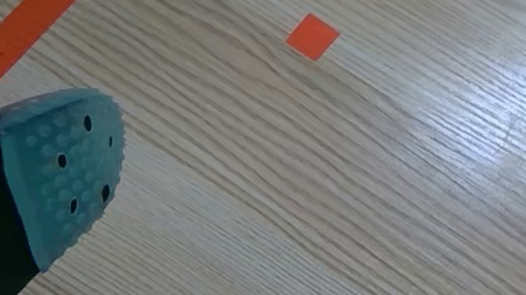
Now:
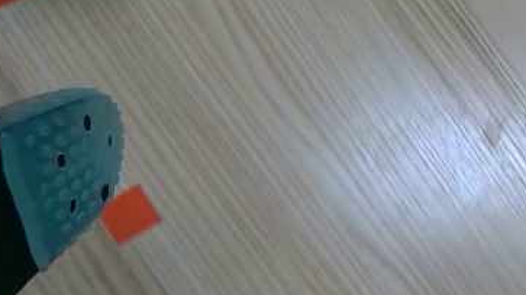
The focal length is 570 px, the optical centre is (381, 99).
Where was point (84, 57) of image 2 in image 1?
out of view
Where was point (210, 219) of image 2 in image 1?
[374, 12]
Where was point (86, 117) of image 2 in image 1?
on the gripper
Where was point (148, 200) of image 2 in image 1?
[319, 13]
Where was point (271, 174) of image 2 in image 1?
out of view
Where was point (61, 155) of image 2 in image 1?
on the gripper
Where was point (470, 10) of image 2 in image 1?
out of view
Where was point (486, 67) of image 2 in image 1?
out of view
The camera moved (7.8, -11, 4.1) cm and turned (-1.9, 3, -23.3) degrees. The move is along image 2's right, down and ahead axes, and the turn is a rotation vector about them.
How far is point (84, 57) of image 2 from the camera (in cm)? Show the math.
Match in image 1: out of view, so can't triangulate
Depth ≈ 25.4 cm
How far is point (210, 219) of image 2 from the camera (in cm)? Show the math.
Match in image 1: (374, 12)
Lens distortion: small
Corrected for the turn = (374, 12) rotated by (1.9, -3, 23.3) degrees = (384, -9)
Disparity in y = -9 - 219 = -228 px
Pixels from centre = -9 - 99 = -108 px
Depth = (focal length · move down - pixels from centre · move ahead) / disparity = (570 · (-11) - (-108) · 4.1) / (-228) = (-6270 - (-442.8)) / (-228) = -5827.2 / (-228) = 25.6 cm
